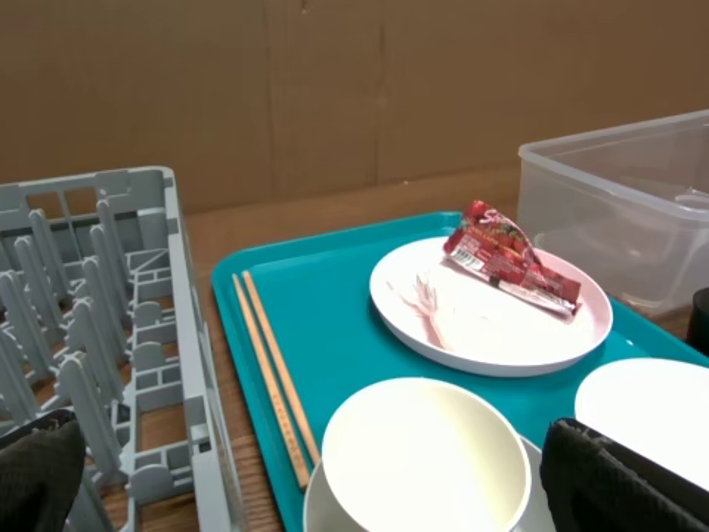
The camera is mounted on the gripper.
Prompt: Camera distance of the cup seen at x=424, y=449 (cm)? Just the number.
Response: 19.0

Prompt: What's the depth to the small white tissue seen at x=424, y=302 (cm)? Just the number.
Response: 41.4

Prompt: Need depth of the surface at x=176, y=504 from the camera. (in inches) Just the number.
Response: 9.8

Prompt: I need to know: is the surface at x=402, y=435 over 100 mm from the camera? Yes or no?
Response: Yes.

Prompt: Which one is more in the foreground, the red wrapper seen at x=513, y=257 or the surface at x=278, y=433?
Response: surface at x=278, y=433

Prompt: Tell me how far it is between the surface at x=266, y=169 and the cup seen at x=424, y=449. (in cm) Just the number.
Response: 47.4

